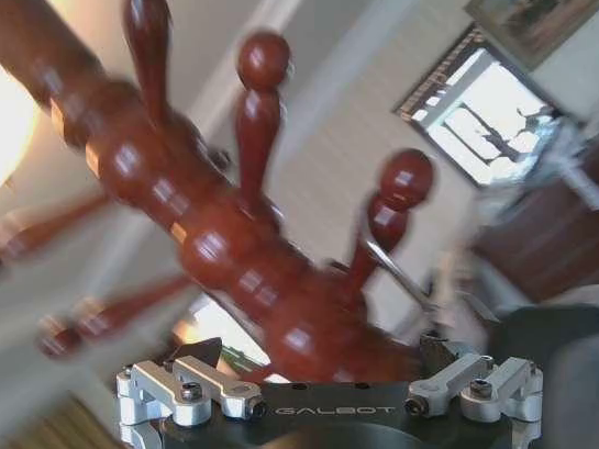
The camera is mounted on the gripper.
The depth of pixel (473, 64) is 296 cm.
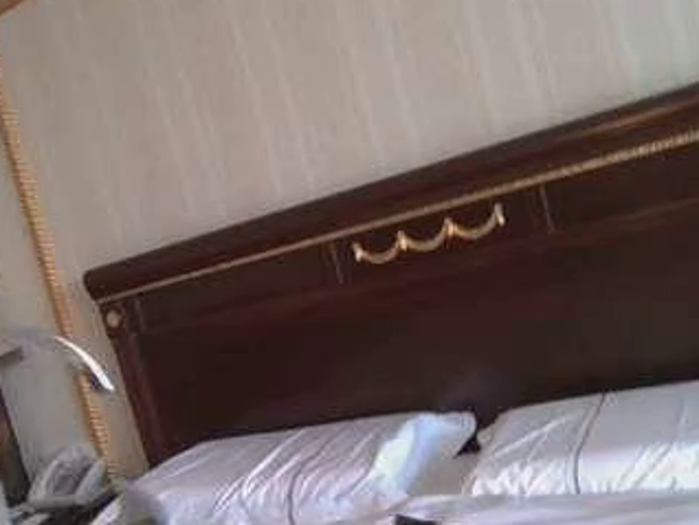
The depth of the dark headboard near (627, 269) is 177 cm.
